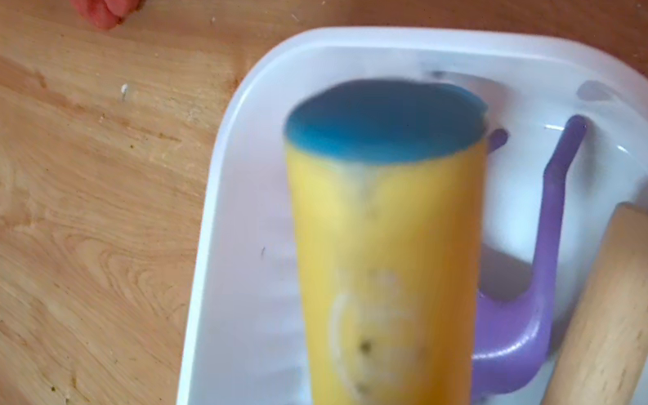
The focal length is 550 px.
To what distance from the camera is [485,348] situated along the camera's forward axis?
18.5 cm

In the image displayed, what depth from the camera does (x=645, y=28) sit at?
0.167m

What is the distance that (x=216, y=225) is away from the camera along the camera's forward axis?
20.8 cm

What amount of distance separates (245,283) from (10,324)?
30.7 centimetres

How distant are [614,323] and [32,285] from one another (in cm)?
40.2

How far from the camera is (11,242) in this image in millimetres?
455

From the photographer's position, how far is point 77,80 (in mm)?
396

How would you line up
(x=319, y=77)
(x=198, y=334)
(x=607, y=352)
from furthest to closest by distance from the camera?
(x=198, y=334) > (x=319, y=77) > (x=607, y=352)

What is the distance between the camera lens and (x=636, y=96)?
0.114 metres

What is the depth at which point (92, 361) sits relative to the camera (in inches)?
15.04

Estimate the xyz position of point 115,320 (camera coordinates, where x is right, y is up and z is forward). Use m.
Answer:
(-0.124, -0.065, 0.366)

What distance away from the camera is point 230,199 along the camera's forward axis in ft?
0.686

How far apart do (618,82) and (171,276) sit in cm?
27.0

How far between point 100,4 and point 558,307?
0.309 metres

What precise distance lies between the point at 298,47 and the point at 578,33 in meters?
0.099

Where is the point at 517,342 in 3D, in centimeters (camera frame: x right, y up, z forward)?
(6.4, -4.3, 17.8)

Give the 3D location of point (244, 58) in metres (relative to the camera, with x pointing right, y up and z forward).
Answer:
(-0.040, 0.072, 0.292)

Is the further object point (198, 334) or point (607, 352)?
point (198, 334)

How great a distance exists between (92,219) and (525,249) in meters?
0.291

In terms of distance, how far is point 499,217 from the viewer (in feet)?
0.654

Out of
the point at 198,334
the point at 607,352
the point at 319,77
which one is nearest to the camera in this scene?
the point at 607,352

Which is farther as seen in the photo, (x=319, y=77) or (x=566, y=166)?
(x=319, y=77)
